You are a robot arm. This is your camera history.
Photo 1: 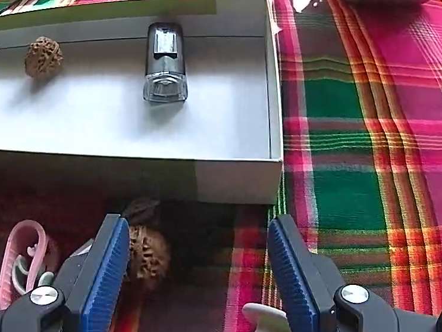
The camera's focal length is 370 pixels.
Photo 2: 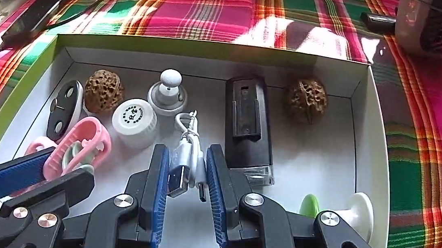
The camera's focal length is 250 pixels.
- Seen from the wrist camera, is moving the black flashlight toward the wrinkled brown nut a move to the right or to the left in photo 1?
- Left.
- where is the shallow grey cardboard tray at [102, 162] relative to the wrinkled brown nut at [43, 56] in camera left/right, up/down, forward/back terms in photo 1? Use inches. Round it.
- Right 3 inches, then down 3 inches, then back 3 inches.
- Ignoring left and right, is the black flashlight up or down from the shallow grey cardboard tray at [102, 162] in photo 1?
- Up.
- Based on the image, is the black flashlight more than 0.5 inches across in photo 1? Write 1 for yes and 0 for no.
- 1
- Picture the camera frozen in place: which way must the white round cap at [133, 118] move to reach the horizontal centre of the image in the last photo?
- Right.
